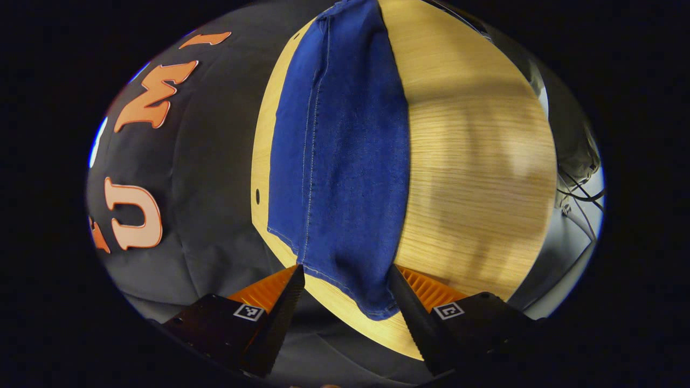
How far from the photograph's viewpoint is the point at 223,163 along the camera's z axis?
63.5 cm

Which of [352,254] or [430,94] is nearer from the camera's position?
[430,94]

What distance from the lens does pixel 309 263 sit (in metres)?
0.244

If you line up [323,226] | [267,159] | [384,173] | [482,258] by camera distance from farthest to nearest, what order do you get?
[267,159], [323,226], [384,173], [482,258]

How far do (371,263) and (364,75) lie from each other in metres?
0.225

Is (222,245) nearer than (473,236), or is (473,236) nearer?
(473,236)

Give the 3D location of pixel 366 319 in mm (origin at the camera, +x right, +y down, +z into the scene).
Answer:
(31, 192, 180)

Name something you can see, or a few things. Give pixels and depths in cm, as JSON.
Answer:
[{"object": "light wooden table", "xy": [474, 177], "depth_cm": 9.1}]

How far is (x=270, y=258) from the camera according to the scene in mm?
749

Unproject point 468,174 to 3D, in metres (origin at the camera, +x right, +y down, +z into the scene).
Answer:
(0.085, -0.017, 0.094)

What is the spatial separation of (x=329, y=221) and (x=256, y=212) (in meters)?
0.557

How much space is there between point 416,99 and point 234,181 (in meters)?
0.808

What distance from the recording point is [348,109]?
0.162m

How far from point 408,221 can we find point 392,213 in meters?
0.016

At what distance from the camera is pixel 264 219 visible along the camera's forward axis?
52.2cm

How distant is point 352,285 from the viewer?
0.563 feet

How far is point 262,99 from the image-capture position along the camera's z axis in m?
0.693

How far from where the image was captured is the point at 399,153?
0.133 metres
